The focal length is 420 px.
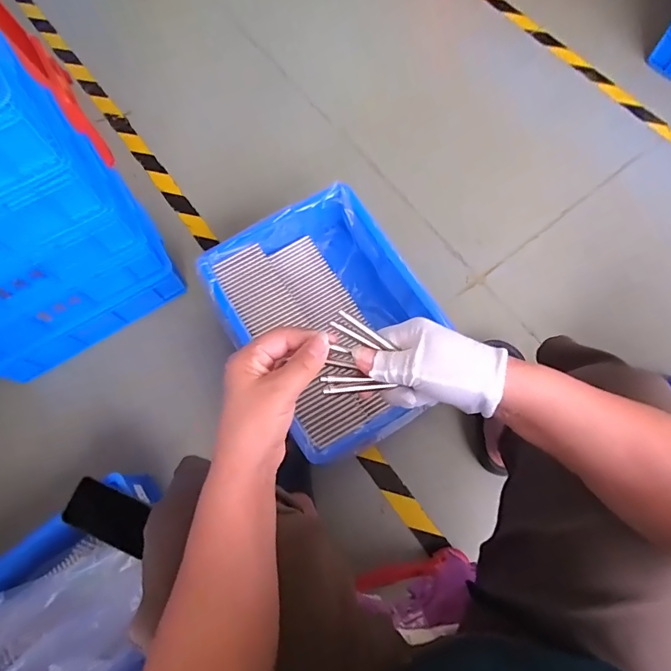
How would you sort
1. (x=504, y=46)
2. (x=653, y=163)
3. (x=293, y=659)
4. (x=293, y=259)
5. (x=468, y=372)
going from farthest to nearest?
1. (x=504, y=46)
2. (x=653, y=163)
3. (x=293, y=259)
4. (x=293, y=659)
5. (x=468, y=372)

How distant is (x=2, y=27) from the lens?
832mm

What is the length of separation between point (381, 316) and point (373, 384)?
1.518 ft

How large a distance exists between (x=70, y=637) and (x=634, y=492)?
28.30 inches

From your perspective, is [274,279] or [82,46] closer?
[274,279]

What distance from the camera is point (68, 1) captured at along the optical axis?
996 millimetres

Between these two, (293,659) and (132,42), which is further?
(132,42)

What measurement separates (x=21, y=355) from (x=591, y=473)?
94.0 centimetres

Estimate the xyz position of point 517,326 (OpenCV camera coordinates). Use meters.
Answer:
(0.383, -0.018, 0.886)

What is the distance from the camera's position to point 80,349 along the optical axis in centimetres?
89.1

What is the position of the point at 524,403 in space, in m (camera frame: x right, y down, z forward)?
(0.139, 0.050, 0.311)

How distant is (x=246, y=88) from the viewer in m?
1.06

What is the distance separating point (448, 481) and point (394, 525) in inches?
5.71

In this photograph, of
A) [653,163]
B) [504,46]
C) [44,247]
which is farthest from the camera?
[504,46]

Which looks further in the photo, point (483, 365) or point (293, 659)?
point (293, 659)

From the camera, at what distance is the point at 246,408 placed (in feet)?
0.97

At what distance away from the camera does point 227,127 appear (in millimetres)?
1076

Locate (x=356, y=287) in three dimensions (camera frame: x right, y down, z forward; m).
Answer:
(0.041, -0.093, 0.818)

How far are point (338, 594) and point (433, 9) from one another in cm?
137.2

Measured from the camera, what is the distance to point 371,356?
33.8 cm

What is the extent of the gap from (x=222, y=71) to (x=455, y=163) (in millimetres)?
617

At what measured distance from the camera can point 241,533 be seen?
30.2cm

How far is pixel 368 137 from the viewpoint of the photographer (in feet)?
3.35
